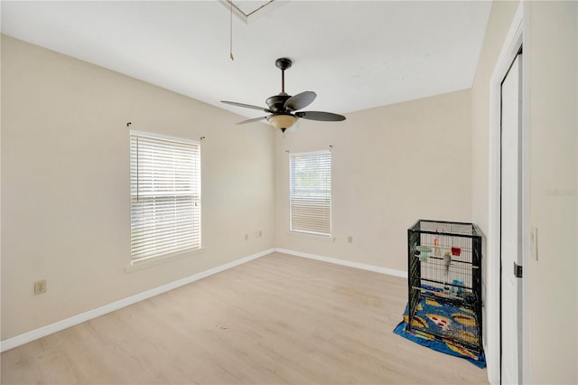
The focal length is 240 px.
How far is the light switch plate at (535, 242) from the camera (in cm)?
86.7
